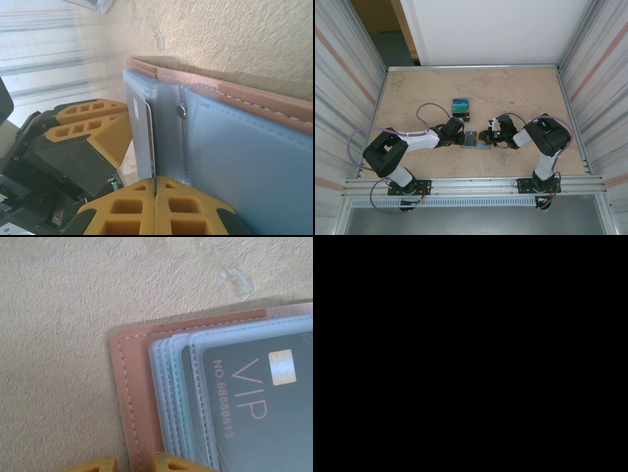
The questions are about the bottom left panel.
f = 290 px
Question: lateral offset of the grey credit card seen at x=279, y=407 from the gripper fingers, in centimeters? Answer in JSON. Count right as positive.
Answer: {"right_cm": 5.4}

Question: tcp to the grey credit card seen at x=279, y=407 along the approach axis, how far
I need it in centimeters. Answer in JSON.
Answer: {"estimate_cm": 1.7}

